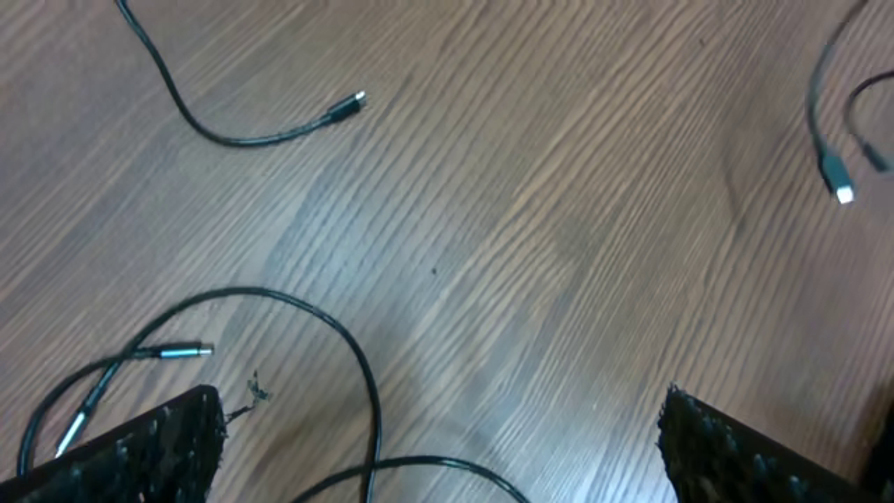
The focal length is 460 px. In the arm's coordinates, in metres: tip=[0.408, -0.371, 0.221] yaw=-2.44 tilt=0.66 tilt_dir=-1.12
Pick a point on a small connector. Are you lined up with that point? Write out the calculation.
Small connector: pixel (349, 106)
Spot straight below the gripper: (384, 358)
Error right in the image ≈ -0.032 m
Error up in the image ≈ 0.175 m
Image right, in the arm's axes = (cos(yaw), sin(yaw)) = (cos(-2.44), sin(-2.44)) = (-0.764, -0.645)
Image up, in the arm's axes = (-sin(yaw), cos(yaw)) = (0.645, -0.764)
Move = error right × image right + error up × image up = -0.032 × (-0.764, -0.645) + 0.175 × (0.645, -0.764) = (0.137, -0.113) m
Goal = tip + move = (0.408, -0.371) + (0.137, -0.113) = (0.545, -0.484) m
Distance to move = √(0.137² + (-0.113)²) = 0.178 m
Lined up (within 0.02 m)? 0.178 ≥ 0.02, so no
